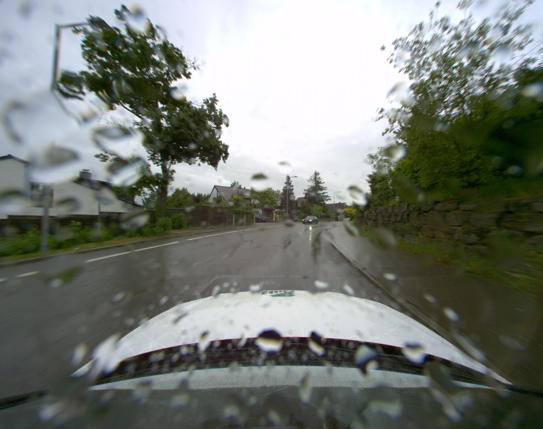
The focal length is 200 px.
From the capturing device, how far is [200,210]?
19.8 meters

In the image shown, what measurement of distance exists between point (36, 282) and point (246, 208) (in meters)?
24.1

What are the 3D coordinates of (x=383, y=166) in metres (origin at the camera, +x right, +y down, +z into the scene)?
(6.97, -2.97, 13.10)

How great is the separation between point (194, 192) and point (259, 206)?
26530 mm

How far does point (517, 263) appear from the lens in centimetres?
402

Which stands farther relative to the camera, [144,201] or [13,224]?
[144,201]

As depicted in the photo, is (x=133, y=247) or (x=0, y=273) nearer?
(x=0, y=273)

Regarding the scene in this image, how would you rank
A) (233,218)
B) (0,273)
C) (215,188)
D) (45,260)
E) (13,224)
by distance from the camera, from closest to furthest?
(0,273) < (45,260) < (13,224) < (233,218) < (215,188)

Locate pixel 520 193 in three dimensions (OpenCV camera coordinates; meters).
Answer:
(5.92, -0.46, 4.89)

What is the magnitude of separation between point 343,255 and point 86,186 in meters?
23.4

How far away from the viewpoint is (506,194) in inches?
211

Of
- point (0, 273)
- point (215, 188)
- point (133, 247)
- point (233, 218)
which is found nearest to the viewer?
point (0, 273)

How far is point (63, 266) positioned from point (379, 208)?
13.9m

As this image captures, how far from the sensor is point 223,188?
44715mm

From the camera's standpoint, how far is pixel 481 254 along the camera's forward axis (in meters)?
5.02

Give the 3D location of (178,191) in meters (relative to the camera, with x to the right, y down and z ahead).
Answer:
(-19.85, -4.33, 41.73)

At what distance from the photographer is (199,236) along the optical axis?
12708mm

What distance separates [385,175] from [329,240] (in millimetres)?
5512

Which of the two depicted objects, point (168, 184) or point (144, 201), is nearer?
point (168, 184)

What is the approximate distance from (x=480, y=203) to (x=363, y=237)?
718 cm

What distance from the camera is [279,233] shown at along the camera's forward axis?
53.6 feet

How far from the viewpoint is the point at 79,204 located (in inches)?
735

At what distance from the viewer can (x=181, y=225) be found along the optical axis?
1726 cm
